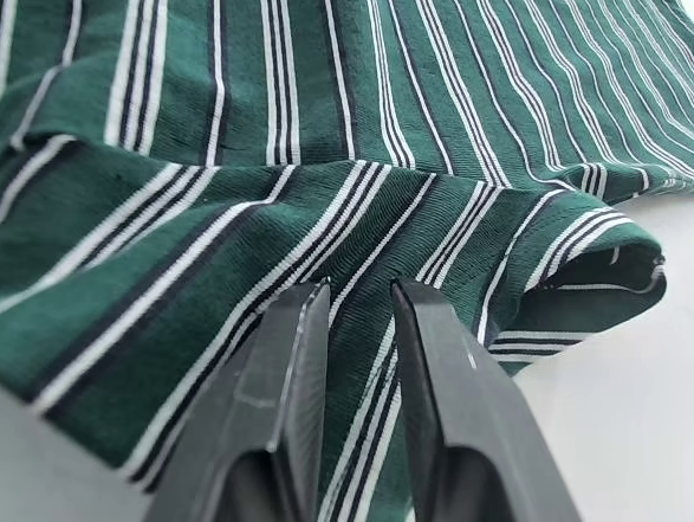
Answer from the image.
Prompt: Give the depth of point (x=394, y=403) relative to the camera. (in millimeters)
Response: Approximately 95mm.

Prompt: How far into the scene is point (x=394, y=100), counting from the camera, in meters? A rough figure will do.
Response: About 0.14m.

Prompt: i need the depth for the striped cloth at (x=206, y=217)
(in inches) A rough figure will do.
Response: 4in, roughly.

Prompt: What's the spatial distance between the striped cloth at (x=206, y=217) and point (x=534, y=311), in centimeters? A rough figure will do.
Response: 10cm

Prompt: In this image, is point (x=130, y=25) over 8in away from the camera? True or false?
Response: False

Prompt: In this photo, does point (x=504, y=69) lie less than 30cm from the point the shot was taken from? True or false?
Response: True

